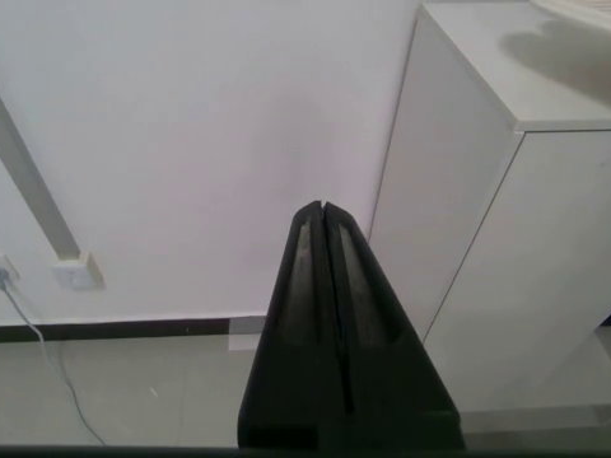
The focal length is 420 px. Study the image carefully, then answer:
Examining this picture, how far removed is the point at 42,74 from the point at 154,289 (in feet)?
1.286

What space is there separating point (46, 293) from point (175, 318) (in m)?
0.227

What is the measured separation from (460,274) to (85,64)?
1.513ft

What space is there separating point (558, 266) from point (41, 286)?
755mm

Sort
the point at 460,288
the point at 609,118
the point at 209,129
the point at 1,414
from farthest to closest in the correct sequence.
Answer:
the point at 1,414, the point at 209,129, the point at 460,288, the point at 609,118

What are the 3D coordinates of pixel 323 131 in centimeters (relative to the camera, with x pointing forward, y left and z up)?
(55.4, -2.3, 12.8)

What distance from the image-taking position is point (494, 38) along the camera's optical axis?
0.379 meters

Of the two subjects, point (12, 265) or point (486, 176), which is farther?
point (12, 265)

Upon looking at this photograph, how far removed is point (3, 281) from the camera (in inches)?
25.96

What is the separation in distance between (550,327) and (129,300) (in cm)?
66.2

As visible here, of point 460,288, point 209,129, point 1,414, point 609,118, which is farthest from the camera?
point 1,414

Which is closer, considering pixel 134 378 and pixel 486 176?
pixel 486 176

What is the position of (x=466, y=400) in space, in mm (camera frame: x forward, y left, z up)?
(686, -264, -283)

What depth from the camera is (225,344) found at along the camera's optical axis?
827mm

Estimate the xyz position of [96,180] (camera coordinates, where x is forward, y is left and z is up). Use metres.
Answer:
(0.559, 0.289, 0.067)

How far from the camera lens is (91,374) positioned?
763mm

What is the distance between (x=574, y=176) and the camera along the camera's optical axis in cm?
33.0

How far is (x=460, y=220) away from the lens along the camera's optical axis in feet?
1.244

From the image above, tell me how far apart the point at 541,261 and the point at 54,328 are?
2.648ft

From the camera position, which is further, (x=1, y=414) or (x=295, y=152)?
(x=1, y=414)

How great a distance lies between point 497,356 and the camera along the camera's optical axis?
1.846 ft

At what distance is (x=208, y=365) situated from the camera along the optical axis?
0.798m

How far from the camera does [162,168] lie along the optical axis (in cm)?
56.0
